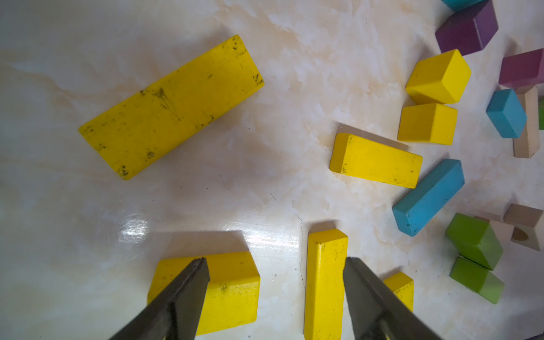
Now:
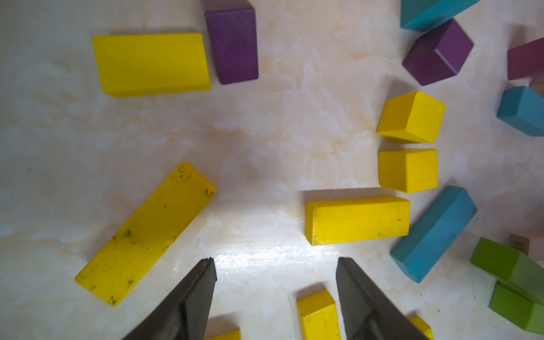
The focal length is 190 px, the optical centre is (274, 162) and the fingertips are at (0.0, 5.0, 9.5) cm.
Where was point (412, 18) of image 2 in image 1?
out of view
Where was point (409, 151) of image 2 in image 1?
[437, 103]
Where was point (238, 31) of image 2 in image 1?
out of view
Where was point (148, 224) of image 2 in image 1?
[186, 90]
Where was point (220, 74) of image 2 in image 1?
out of view
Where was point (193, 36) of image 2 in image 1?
out of view
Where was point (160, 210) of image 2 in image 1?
[203, 80]
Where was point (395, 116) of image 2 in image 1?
[429, 72]
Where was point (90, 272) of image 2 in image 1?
[101, 126]
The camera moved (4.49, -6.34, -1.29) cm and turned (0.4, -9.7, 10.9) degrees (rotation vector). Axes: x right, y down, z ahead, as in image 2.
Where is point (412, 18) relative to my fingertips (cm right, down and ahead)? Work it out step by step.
In image 1: out of view, so can't triangulate
Depth ~ 15.7 cm
Right of the camera ~ 11.5 cm
Down from the camera ~ -11.2 cm
Offset = (right, down, depth) - fingertips = (11.5, -11.2, 15.7) - (0.0, 5.0, 9.5) = (11.5, -16.2, 6.2) cm
Between the fingers? no
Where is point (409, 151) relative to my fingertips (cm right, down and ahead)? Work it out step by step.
In image 1: (437, 103)
Lens distortion: small
Corrected for the turn = (437, 103) rotated by (-0.4, 9.7, -10.9) degrees = (484, 56)
Disparity in y = 56 - 151 = -95 px
Pixels from centre = 56 - 162 = -106 px
Depth = (focal length * move down - pixels from centre * move ahead) / disparity = (190 * (-6.34) - (-106) * (-1.29)) / (-95) = (-1204.6 - 136.74) / (-95) = -1341.34 / (-95) = 14.1 cm
Right of the camera = (x - centre x) * depth / focal length = (409 - 274) * 14.1 / 190 = 10.0 cm
Down from the camera = (y - centre y) * depth / focal length = (151 - 162) * 14.1 / 190 = -0.8 cm
Offset = (right, down, depth) - fingertips = (10.0, -0.8, 14.1) - (0.0, 5.0, 9.5) = (10.0, -5.8, 4.6) cm
Between the fingers? no
